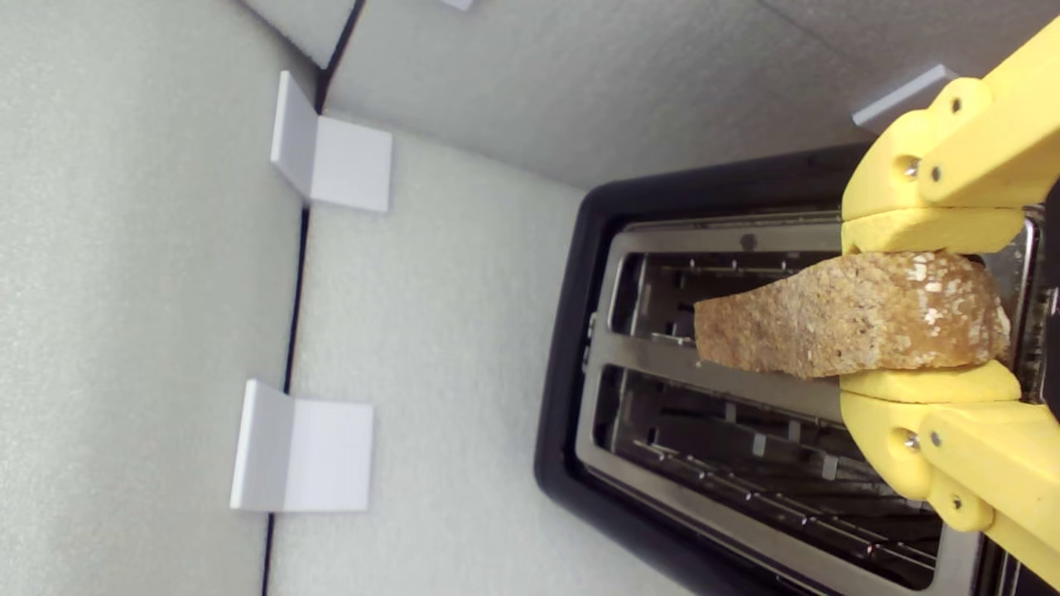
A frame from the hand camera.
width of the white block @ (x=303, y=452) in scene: 87 millimetres
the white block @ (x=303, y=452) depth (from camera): 401 millimetres
